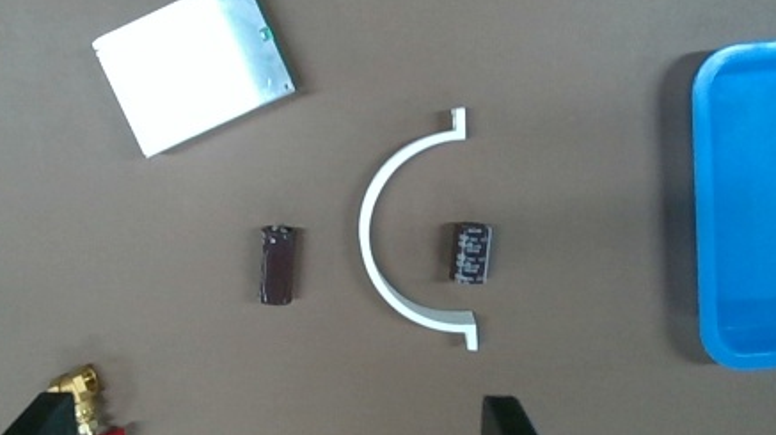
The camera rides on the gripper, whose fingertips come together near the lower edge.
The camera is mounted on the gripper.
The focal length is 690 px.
**Question:** Robot, how far forward along the gripper's pointing direction is the white curved bracket from your fingertips (mm)?
**Answer:** 397 mm.

**Question:** Under 200 mm from my fingertips to the brown electrolytic capacitor at (277, 240)? Return a boolean.
**Answer:** False

**Question:** Which side would I find the white curved bracket on relative to my fingers, left or right?
**Answer:** Right.

